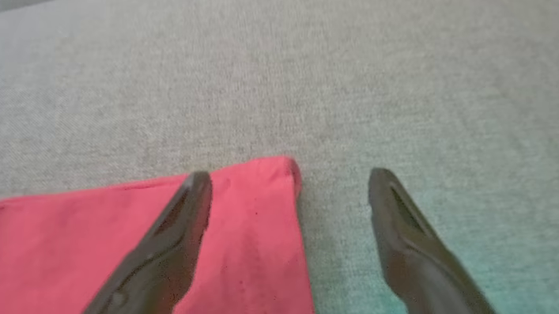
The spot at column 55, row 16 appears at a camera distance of 0.233 metres.
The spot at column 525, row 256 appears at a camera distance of 0.110 metres.
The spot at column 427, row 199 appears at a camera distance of 0.123 metres.
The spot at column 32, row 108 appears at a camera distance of 0.175 metres.
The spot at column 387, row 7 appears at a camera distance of 0.188 metres.
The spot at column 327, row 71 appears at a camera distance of 0.164 metres.
